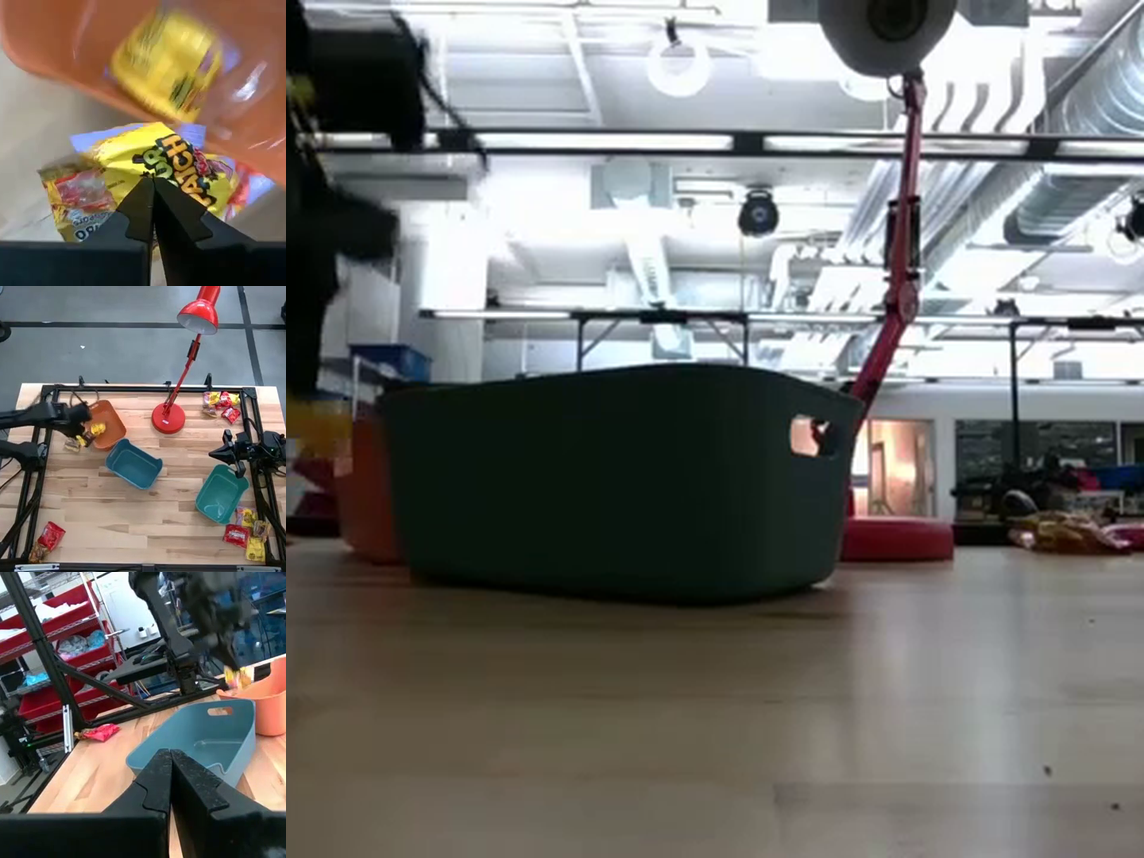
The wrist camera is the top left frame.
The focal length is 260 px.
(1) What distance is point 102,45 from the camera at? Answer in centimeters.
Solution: Approx. 19.5 centimeters.
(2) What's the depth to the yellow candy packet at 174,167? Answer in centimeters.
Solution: Approx. 12.3 centimeters.
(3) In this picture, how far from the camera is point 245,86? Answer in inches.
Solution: Approx. 7.9 inches.
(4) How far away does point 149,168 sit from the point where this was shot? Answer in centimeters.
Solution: Approx. 12.2 centimeters.
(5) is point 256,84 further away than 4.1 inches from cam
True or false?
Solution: True.
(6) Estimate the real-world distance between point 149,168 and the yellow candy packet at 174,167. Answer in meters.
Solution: Approx. 0.012 meters.
